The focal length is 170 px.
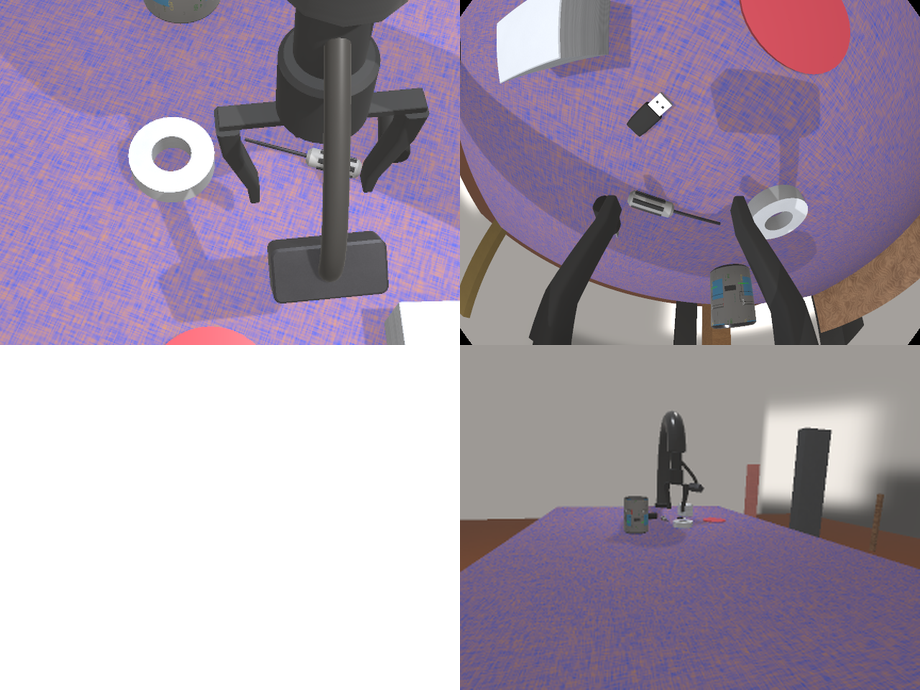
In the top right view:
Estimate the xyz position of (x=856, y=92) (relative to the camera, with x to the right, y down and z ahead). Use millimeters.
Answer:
(147, -71, 90)

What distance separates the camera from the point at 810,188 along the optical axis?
156 mm

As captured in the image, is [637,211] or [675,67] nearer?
[675,67]

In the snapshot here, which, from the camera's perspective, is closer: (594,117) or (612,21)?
(612,21)

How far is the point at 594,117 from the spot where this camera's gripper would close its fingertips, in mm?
92

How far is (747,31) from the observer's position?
0.263 feet

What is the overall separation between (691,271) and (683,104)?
0.935ft

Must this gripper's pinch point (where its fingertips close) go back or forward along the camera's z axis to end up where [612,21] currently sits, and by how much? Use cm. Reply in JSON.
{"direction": "back", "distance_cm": 3.7}

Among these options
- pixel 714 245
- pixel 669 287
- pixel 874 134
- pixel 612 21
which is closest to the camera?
pixel 612 21

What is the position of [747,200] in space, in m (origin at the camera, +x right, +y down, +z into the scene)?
(0.058, 0.028, 0.166)

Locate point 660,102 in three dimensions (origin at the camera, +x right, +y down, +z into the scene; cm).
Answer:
(-2.0, -4.6, 10.7)

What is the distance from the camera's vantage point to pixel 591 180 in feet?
0.517

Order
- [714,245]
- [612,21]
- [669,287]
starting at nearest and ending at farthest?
[612,21], [714,245], [669,287]

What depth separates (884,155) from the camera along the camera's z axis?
12.1 centimetres

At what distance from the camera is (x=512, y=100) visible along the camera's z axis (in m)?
0.100

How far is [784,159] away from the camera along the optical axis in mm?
136

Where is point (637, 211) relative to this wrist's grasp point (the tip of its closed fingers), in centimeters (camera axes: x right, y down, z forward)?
(-4.7, 2.2, 7.0)

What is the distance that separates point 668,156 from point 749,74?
0.288 ft

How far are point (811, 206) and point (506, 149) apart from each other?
1.315 ft

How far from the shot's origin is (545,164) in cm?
14.8

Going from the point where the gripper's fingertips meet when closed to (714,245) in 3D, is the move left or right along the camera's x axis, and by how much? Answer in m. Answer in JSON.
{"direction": "right", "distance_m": 0.043}

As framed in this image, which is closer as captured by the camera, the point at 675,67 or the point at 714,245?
the point at 675,67

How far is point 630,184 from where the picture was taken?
0.158 metres

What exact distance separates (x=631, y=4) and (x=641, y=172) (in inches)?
5.33

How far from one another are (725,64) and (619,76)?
0.236ft

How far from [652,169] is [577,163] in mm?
79

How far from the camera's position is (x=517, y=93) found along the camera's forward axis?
0.096 m
